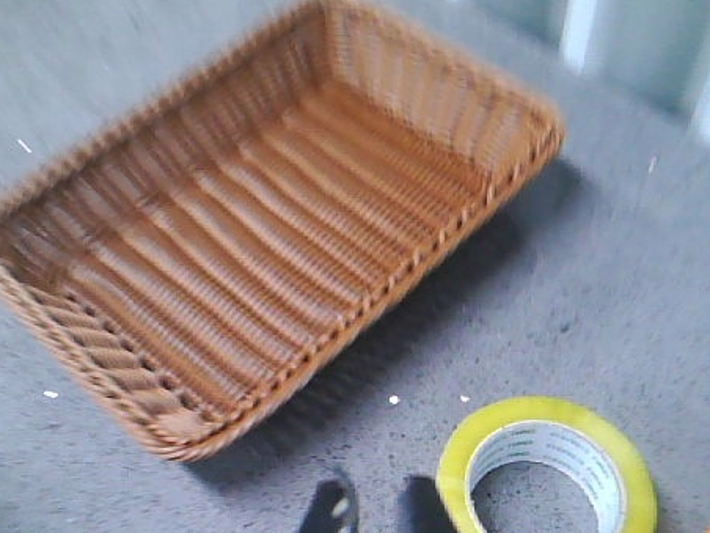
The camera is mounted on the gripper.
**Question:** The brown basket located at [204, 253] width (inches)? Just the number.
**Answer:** 12.8

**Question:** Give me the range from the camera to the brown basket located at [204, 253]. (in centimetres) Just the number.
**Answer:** 53.4

